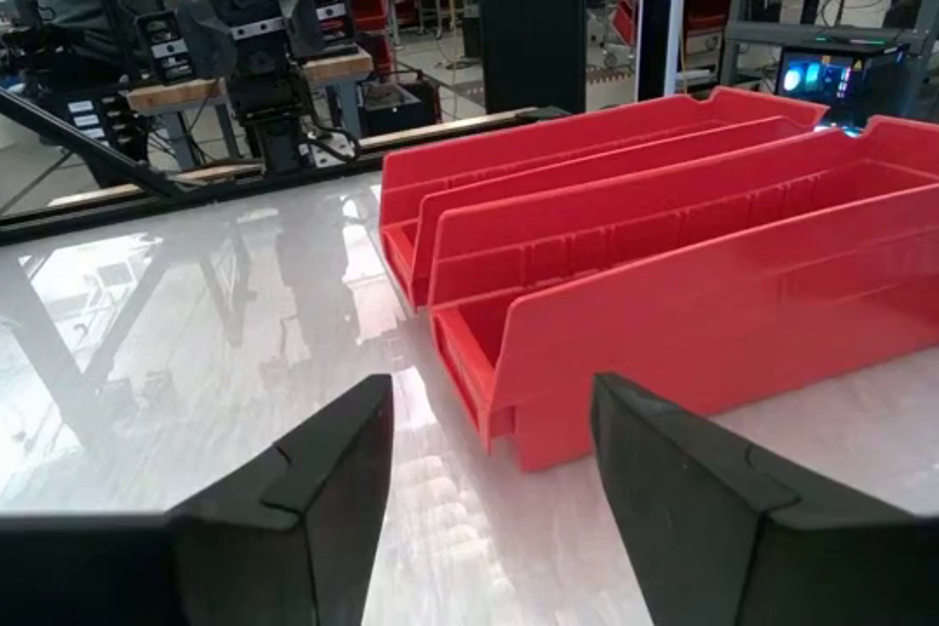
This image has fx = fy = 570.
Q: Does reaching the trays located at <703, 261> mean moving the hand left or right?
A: right
